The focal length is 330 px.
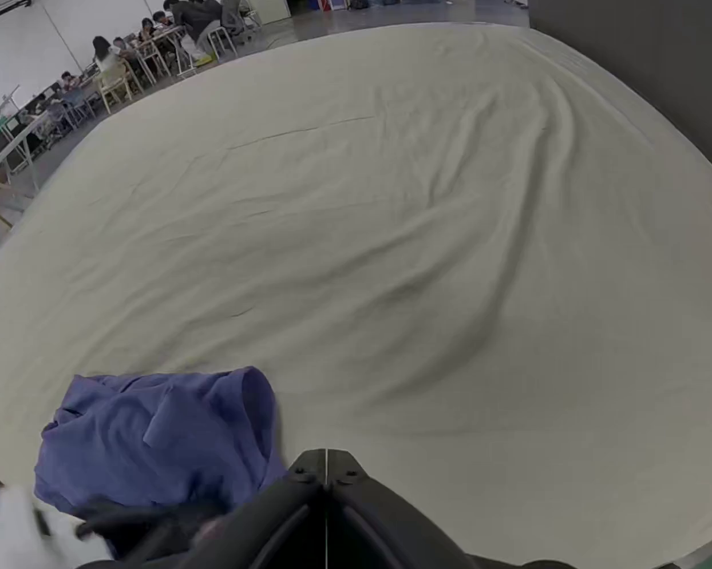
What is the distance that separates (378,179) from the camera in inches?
15.30

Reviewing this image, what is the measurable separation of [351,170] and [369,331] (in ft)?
0.77

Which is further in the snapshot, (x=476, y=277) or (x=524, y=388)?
(x=476, y=277)

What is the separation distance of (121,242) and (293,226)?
30.7cm

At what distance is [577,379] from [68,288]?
676mm

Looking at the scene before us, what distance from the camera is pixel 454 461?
197 mm

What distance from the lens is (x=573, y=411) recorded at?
200 millimetres

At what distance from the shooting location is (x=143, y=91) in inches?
156.74

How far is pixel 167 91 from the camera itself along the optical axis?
1041 millimetres

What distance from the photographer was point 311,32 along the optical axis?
12.243 feet

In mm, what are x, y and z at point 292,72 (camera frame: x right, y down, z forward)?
(-154, -567, 745)

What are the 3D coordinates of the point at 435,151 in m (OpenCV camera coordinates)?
(0.108, -0.179, 0.409)

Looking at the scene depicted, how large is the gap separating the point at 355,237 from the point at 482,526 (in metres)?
0.28

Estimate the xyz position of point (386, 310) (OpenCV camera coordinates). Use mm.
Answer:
(26, 22, 278)

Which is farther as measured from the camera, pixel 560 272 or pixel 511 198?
pixel 511 198

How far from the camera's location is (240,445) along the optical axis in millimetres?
203

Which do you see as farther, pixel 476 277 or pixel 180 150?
pixel 180 150

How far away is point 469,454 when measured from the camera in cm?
19.8

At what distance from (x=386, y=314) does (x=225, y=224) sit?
0.806ft

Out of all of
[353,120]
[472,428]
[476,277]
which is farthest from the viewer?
[353,120]

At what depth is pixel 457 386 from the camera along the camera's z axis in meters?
0.23

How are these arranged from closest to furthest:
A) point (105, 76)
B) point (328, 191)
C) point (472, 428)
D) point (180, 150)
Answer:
point (472, 428), point (328, 191), point (180, 150), point (105, 76)

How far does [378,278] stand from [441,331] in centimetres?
7.7
